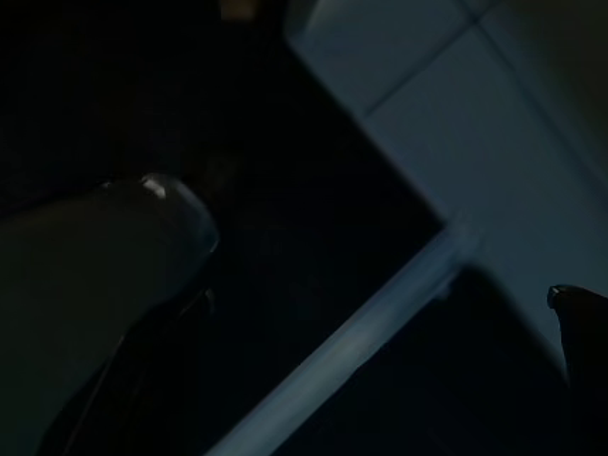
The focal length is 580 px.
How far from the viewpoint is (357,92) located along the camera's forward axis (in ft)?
2.251

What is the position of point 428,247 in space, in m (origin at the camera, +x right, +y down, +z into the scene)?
(0.162, 0.025, 0.733)

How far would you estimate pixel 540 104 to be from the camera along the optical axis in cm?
65.6

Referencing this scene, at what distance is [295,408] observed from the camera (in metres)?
0.726

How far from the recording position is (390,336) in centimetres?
73.2

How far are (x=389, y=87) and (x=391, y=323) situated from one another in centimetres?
29.7

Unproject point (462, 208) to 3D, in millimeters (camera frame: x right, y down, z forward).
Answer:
(199, -24, 706)

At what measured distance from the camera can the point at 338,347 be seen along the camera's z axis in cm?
72.4

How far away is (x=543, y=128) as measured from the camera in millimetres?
663

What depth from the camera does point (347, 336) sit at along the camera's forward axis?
0.724m

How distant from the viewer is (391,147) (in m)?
0.703

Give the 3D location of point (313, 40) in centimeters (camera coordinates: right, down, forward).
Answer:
(1.2, -22.4, 67.9)

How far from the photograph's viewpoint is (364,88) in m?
0.683
